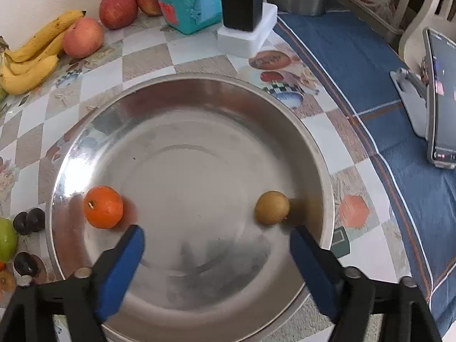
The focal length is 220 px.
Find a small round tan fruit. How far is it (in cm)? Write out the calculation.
Location: (271, 208)
Endpoints: (254, 208), (289, 208)
Size in the image = 289 − 254 = 35 px
Actual size ≈ 2.6 cm
Depth = focal length × actual size / size in the image = 220 × 2.6 / 35 = 16.3 cm
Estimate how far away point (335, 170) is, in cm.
17.7
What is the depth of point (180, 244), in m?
0.167
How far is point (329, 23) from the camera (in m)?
0.271
